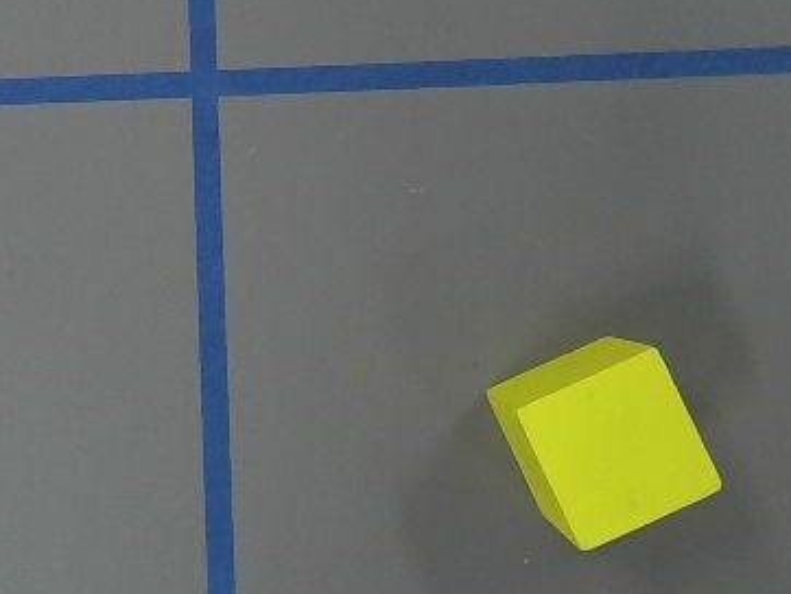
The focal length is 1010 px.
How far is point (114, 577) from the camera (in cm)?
36.9
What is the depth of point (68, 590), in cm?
36.9
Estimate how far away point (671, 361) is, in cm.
36.9
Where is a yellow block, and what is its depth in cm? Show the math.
Location: (595, 420)
Opposite edges: (565, 356), (643, 522)
Span in the image = sqrt((643 - 565)^2 + (522 - 356)^2) = 183 px
Physical span: about 6.0 cm
Distance from the camera = focal length * physical span / span in the image = 1010 * 6.0 / 183 = 33.1 cm
